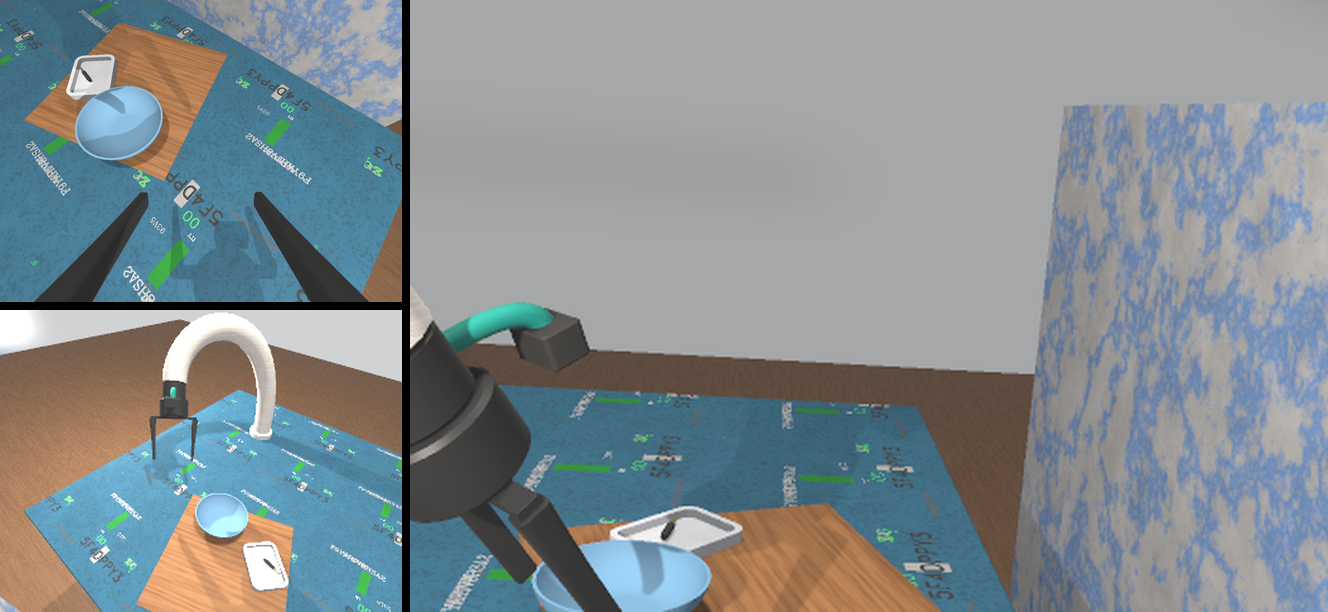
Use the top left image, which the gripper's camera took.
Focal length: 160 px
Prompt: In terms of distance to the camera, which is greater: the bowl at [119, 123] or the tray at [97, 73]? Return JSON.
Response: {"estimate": "tray"}

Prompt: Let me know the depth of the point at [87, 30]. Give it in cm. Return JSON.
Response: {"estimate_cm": 40.2}

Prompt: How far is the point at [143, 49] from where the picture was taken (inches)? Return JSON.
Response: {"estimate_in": 14.8}

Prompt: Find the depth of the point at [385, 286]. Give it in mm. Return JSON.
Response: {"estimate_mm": 911}

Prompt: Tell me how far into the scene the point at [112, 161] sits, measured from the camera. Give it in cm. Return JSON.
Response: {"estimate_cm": 27.4}

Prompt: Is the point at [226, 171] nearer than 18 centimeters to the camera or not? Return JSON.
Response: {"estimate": false}

